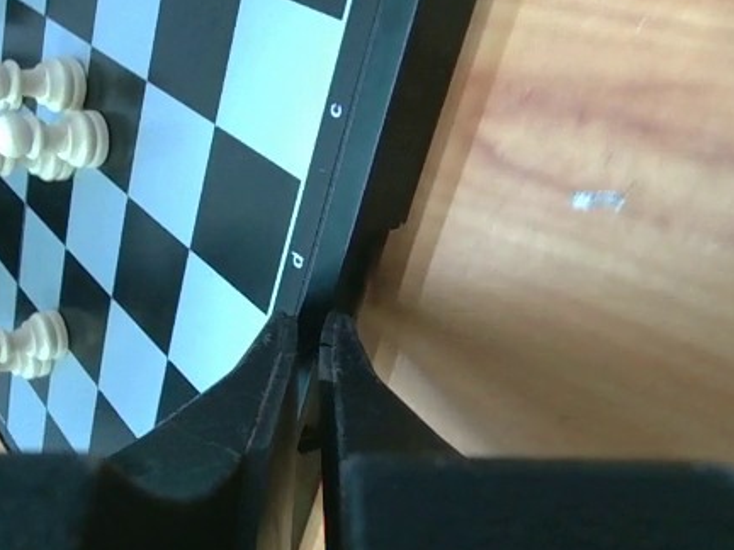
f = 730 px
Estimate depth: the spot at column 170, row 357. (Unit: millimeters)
It's roughly 189 millimeters from the lens.
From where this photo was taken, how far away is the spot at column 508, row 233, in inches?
It's roughly 5.1 inches from the lens.
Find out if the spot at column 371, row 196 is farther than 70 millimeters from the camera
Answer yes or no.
Yes
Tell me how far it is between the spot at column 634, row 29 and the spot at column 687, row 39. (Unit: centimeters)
About 0.8 centimeters, straight-line.
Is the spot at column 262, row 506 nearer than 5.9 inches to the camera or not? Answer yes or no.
Yes
